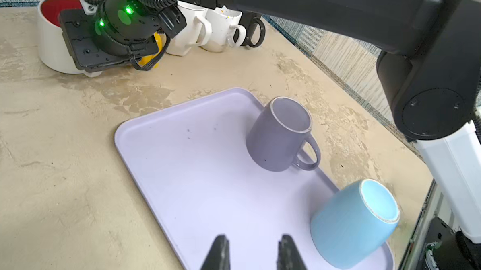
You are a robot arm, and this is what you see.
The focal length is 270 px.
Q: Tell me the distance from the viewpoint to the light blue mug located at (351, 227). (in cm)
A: 34.0 centimeters
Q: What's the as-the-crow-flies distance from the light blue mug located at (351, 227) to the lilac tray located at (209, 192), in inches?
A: 7.5 inches
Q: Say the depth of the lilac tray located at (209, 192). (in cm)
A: 37.5 centimeters
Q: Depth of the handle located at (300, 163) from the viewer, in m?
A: 0.461 meters
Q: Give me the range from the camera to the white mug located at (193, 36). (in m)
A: 0.528 meters
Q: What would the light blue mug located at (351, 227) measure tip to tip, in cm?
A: 12.3 centimeters
